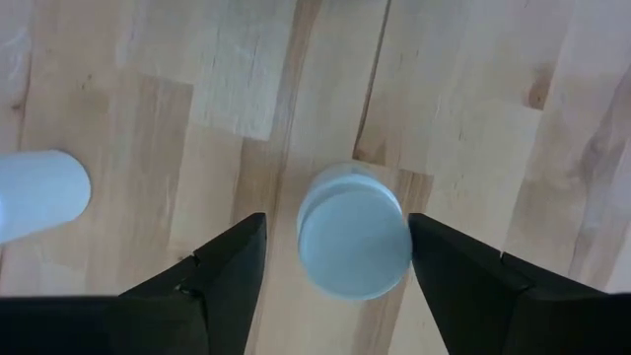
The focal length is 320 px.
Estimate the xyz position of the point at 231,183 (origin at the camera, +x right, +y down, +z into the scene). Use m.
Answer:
(-0.044, 0.004, 0.171)

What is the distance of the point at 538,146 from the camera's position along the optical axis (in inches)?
6.42

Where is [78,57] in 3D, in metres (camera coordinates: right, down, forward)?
(-0.123, -0.062, 0.166)

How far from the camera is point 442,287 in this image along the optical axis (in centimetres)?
8.5

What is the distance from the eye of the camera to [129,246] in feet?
0.586

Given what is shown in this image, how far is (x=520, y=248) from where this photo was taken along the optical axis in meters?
0.170

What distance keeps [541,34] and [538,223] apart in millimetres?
96

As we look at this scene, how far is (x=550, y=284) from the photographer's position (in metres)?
0.061

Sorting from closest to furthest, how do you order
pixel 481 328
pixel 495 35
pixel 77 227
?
pixel 481 328, pixel 495 35, pixel 77 227

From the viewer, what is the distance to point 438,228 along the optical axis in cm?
9.1

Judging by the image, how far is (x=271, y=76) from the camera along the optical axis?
0.163 m

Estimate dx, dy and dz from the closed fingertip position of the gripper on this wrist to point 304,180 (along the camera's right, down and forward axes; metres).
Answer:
(-0.016, -0.016, 0.060)

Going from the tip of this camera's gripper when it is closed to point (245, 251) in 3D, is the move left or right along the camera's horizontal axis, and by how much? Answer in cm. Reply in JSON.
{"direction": "left", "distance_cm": 2.8}

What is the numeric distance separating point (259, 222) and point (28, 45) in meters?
0.171

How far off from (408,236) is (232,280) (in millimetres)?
53

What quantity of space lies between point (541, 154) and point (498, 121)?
0.029 meters

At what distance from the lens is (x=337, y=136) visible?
166 mm

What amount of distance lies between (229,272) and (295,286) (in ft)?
0.375

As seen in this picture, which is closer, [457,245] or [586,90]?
[457,245]

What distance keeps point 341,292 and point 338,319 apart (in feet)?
0.305

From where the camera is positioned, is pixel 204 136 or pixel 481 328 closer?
pixel 481 328

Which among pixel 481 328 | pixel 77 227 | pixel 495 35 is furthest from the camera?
pixel 77 227

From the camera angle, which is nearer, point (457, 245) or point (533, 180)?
point (457, 245)

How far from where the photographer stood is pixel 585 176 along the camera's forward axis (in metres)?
0.164

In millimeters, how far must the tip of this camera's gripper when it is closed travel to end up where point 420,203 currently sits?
75

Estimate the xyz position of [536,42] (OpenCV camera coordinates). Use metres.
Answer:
(0.110, -0.066, 0.157)

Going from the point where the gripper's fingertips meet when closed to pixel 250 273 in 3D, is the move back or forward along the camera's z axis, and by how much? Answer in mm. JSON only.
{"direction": "back", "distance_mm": 23}
